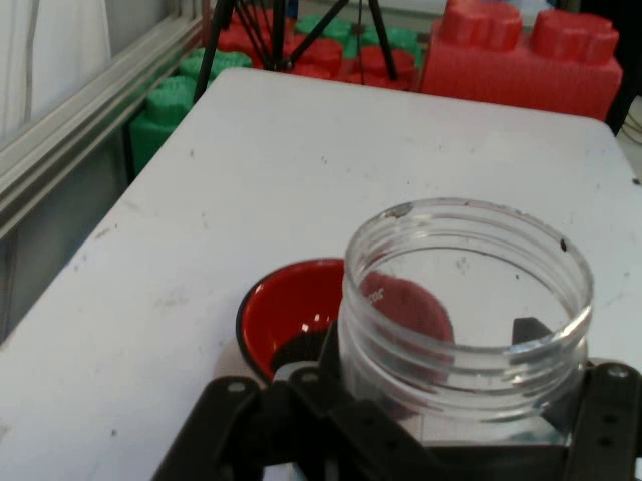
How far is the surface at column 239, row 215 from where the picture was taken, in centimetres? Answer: Around 63.4 centimetres.
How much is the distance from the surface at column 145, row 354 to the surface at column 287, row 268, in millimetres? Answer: Around 128 millimetres.
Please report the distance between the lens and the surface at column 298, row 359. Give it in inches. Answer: Around 18.3 inches.
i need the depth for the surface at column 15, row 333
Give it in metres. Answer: Around 0.478 metres.
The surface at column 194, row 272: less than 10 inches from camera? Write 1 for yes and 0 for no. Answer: 0
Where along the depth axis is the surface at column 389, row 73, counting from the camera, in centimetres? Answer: Around 111.6 centimetres.
